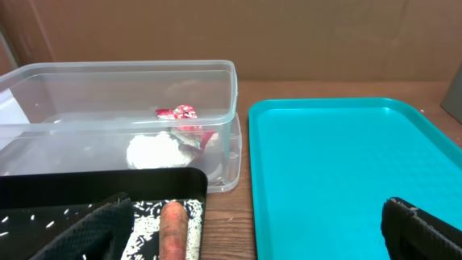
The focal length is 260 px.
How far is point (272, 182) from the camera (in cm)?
33.6
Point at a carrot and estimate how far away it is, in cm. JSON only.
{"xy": [174, 218], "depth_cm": 25.2}
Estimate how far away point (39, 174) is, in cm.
27.5
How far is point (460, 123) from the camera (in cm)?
47.0
